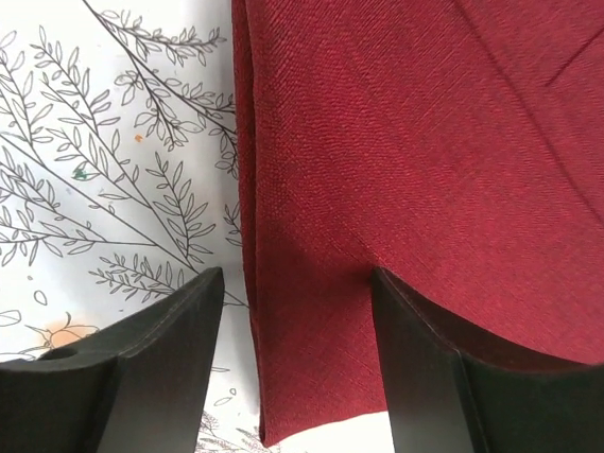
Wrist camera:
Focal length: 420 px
At what distance from the camera does pixel (174, 243) appear? 145 millimetres
camera to pixel (424, 178) longer than camera to pixel (12, 48)? yes
In terms of distance from the camera, does pixel (483, 13) exceed pixel (268, 436)? no
What depth does the camera see pixel (314, 258) at? 145 millimetres
Depth to pixel (53, 226), please. 134 millimetres
How far is pixel (53, 226) from pixel (424, 178)? 126 millimetres
